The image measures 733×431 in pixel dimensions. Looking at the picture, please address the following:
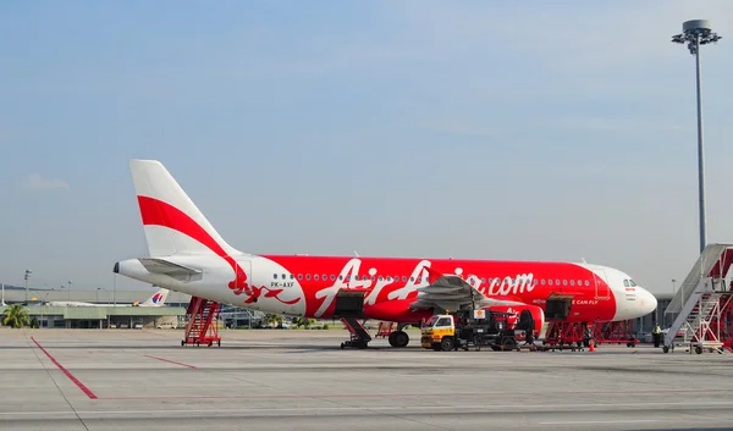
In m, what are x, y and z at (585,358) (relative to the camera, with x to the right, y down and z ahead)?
(8.55, 5.57, 36.19)

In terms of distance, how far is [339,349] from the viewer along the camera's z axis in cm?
4388

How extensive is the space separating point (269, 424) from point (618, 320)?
128 feet

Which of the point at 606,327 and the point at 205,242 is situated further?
the point at 606,327

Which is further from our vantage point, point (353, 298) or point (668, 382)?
point (353, 298)

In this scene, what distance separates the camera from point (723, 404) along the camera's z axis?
1769cm

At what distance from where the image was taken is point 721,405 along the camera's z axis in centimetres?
1745

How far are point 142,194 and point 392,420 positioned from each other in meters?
28.6

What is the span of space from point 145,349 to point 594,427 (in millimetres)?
30534

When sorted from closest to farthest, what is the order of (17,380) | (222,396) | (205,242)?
(222,396) → (17,380) → (205,242)

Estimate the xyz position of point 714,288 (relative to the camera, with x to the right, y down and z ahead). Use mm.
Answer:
(15830, 3339, 42281)

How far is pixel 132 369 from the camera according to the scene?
26578 millimetres

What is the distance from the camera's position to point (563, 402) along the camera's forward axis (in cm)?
1791

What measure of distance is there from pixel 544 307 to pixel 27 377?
29622mm

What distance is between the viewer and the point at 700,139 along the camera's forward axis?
6103 centimetres

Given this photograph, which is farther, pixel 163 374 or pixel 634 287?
pixel 634 287

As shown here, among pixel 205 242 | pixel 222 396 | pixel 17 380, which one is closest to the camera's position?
pixel 222 396

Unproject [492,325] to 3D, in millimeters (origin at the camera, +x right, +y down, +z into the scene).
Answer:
(5687, 4945, 41750)

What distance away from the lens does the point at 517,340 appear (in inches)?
1662

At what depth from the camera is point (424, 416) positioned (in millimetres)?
15297

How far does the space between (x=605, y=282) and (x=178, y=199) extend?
22.4 m

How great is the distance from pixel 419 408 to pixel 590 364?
1625 cm

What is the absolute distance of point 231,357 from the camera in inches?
1340
